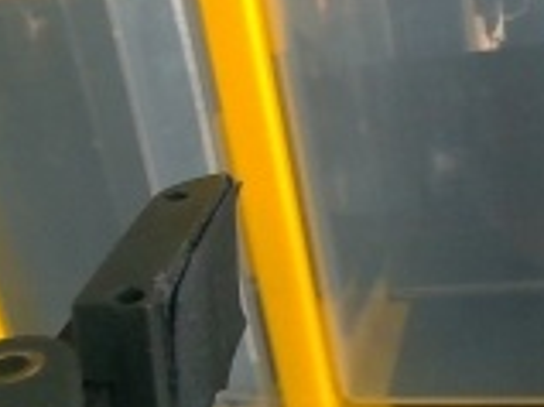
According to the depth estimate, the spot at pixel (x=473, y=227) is 0.156 m from the camera.
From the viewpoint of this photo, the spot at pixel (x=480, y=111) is 0.147 m away.
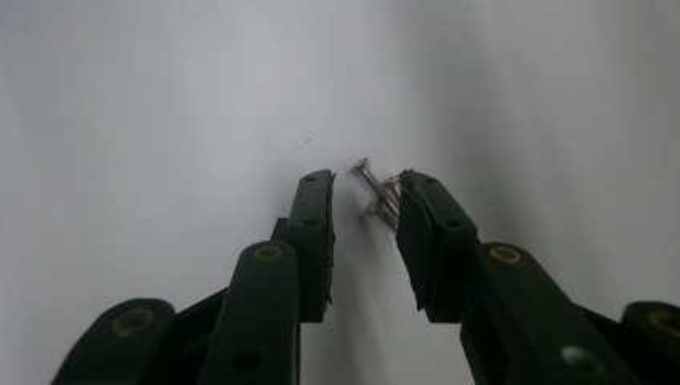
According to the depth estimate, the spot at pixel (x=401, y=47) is 0.122 m from the camera.
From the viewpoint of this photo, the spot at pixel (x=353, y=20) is 0.122 m away.
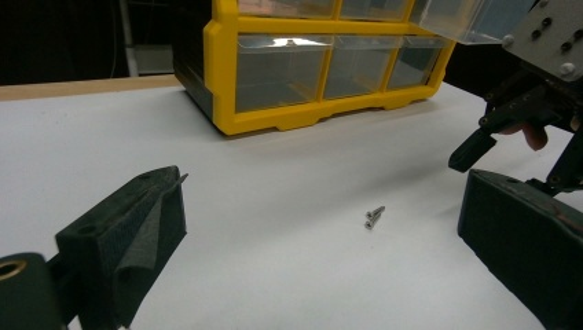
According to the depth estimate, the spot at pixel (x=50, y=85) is 0.371 m from the camera.
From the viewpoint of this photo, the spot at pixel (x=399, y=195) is 0.288 m away.
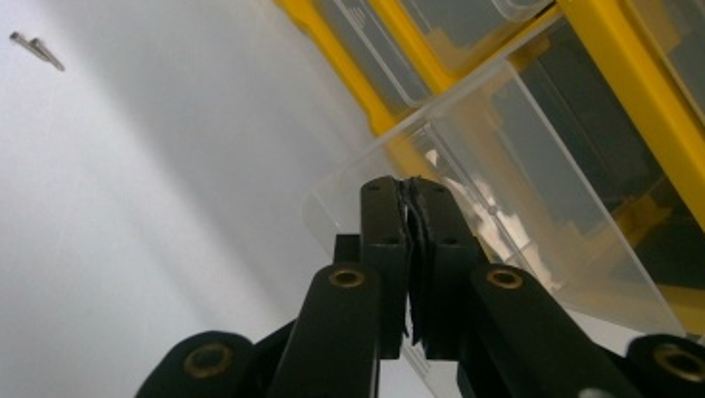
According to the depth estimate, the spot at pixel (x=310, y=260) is 0.310 m from the camera.
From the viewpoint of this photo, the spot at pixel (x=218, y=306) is 0.296 m away.
